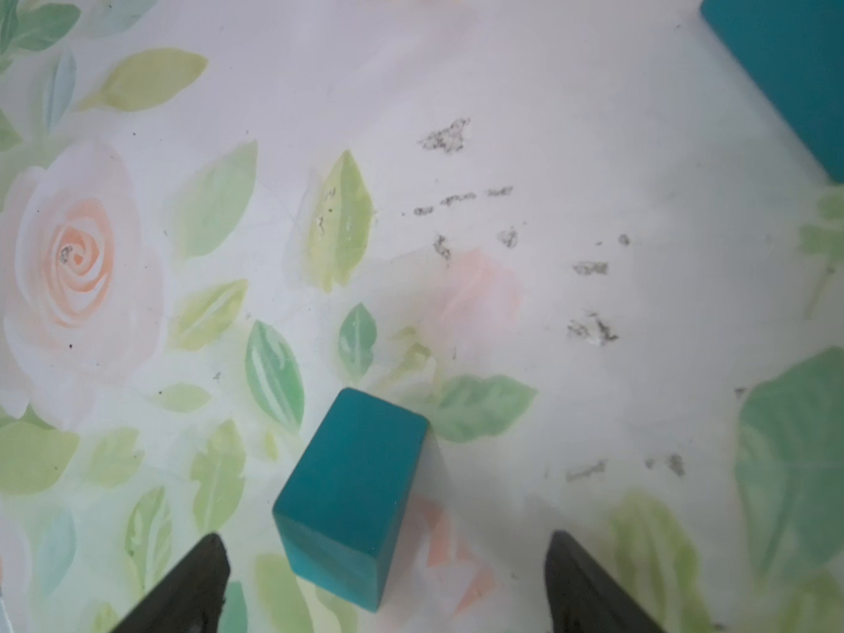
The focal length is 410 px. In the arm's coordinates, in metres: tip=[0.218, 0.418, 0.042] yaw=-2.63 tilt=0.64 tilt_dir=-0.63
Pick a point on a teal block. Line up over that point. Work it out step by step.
Teal block: pixel (340, 506)
Spot straight below the gripper: (396, 537)
Gap right in the picture ~ -0.014 m
Gap up in the picture ~ 0.006 m
Picture right, in the arm's axes = (cos(yaw), sin(yaw)) = (cos(-2.63), sin(-2.63)) = (-0.872, -0.490)
Picture up, in the arm's axes = (-sin(yaw), cos(yaw)) = (0.490, -0.872)
Move = gap right * picture right + gap up * picture up = -0.014 * (-0.872, -0.490) + 0.006 * (0.490, -0.872) = (0.015, 0.002) m
Goal = tip + move = (0.218, 0.418) + (0.015, 0.002) = (0.233, 0.420) m
Length of the move = sqrt(0.015**2 + 0.002**2) = 0.015 m
Lined up already (within 0.02 m)? 0.015 < 0.02, so yes
